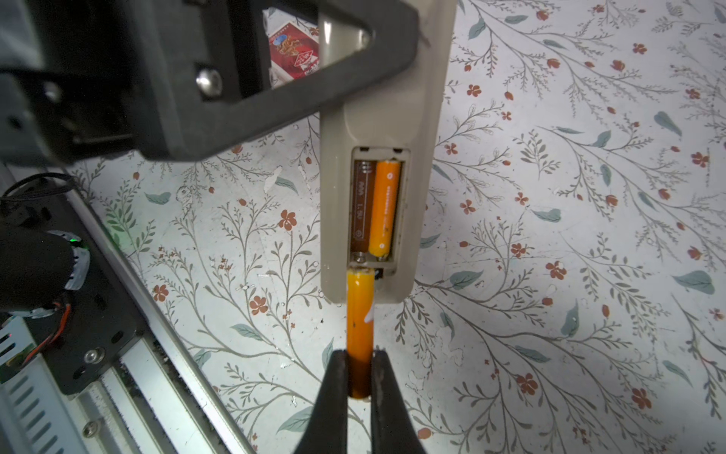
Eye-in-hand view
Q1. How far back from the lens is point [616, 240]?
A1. That's 23.9 centimeters.

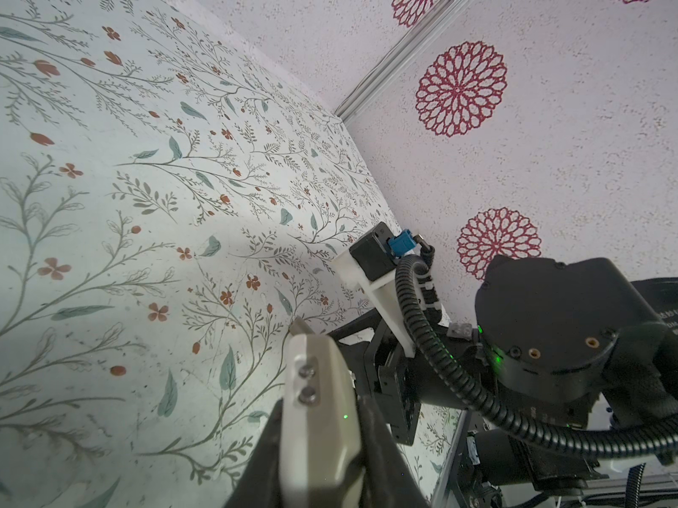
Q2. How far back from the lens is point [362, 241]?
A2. That's 21.1 centimeters.

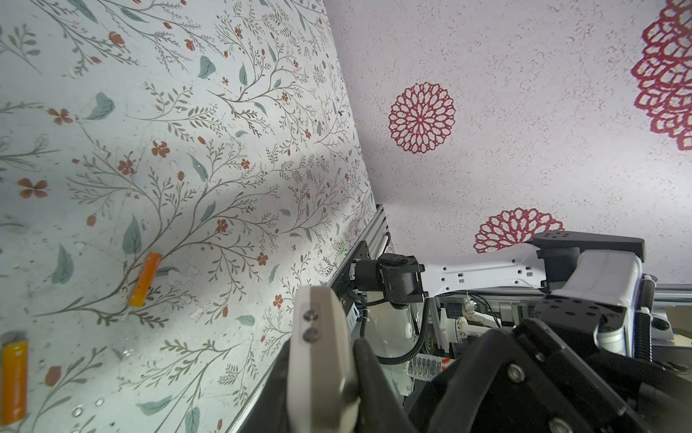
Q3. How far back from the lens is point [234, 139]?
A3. That's 31.9 centimeters.

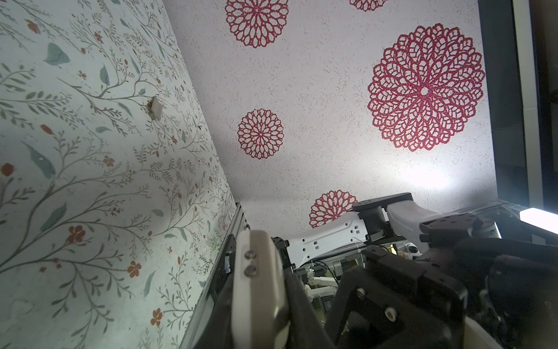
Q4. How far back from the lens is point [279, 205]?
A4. That's 76.6 centimeters.

